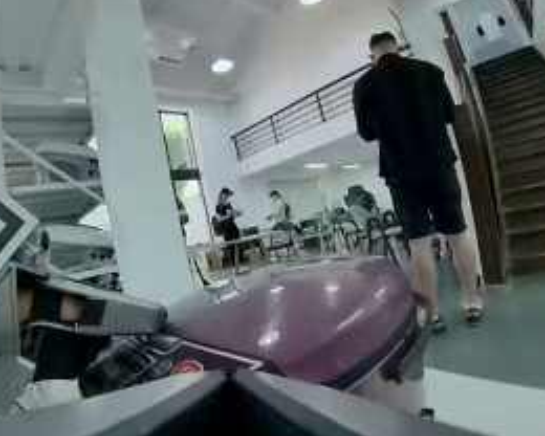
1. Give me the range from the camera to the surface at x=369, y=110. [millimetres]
That's 1700 millimetres.
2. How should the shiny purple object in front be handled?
Move it slowly with a gentle, steady grip so its glossy surface doesn't get scratched.
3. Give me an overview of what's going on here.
This is a bright indoor space with white walls, a raised level behind a railing and a staircase on the right. A glossy purple object fills much of the foreground, and a person in dark clothes stands with their back to the camera. Further back, a few more people are near tables and chairs.
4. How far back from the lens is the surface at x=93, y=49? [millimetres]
Roughly 1302 millimetres from the viewpoint.
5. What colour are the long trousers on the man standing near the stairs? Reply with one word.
Shorts
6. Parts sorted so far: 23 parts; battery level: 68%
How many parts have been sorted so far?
23 parts
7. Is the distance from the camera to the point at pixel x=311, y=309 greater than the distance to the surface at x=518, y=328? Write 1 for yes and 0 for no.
0
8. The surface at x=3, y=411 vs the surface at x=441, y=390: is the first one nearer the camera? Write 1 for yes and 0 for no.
1
